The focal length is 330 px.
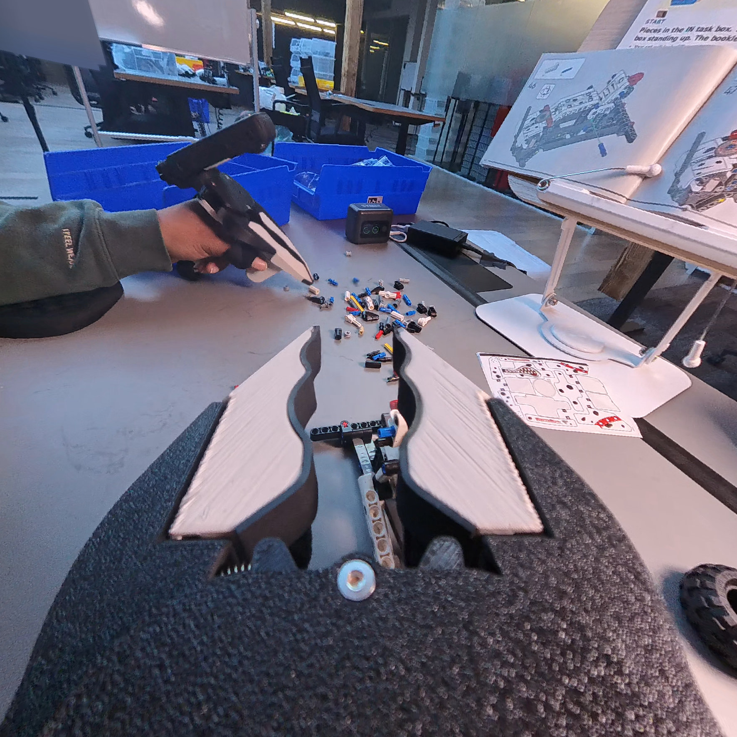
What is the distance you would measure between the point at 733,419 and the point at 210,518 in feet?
1.695

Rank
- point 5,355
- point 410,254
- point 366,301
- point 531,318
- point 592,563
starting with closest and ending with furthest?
1. point 592,563
2. point 5,355
3. point 366,301
4. point 531,318
5. point 410,254

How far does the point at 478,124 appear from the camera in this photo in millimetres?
4802

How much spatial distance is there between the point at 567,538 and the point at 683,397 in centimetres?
45.1

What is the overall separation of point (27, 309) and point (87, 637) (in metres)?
0.401

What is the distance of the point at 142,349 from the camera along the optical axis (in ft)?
1.049

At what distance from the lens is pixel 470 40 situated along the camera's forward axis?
446.8 cm

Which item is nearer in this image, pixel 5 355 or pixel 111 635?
pixel 111 635

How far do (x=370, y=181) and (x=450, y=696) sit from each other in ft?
2.492

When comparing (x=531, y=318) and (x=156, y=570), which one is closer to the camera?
(x=156, y=570)

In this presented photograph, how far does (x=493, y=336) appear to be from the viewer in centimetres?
42.8

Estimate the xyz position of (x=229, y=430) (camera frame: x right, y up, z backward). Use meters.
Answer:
(-0.035, -0.015, -0.083)

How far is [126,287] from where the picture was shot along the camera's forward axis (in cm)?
39.8

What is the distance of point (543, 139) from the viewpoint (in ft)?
1.247

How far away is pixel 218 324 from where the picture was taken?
1.208ft

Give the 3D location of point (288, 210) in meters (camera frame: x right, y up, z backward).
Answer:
(-0.152, 0.298, -0.622)

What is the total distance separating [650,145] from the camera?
1.007ft

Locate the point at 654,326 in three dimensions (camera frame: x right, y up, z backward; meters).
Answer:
(1.751, 0.266, -2.106)

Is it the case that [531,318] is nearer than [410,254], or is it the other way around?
[531,318]

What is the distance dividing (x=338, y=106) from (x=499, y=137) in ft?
11.480

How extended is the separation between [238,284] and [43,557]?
1.105 ft

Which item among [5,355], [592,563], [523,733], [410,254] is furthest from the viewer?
[410,254]

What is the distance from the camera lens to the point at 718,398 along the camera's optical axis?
39.3 centimetres
